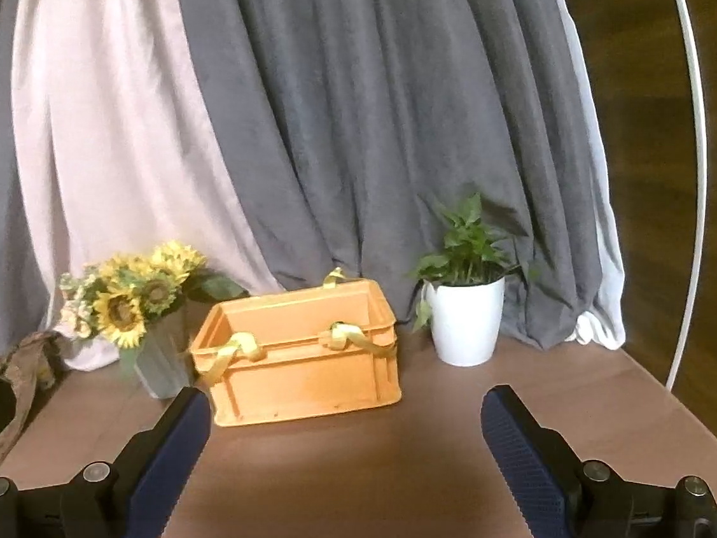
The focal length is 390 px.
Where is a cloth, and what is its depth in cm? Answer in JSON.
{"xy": [376, 34], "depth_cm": 55.2}
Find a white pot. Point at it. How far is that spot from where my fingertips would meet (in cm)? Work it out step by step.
Where the fingertips would meet: pixel (348, 387), depth: about 12.9 cm
White pot: pixel (464, 312), depth: about 59.2 cm
Forward = object depth - fingertip depth = 59.2 - 12.9 = 46.3 cm
Right of the fingertips: about 18.5 cm
Down from the fingertips: about 1.6 cm
Total distance = sqrt(forward^2 + right^2 + down^2) = sqrt(46.3^2 + 18.5^2 + 1.6^2) = 49.9 cm
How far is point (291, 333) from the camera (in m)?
0.69
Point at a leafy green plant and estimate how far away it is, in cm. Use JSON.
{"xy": [471, 258], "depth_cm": 59.9}
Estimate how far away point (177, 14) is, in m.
0.60
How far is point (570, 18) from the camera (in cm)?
50.1
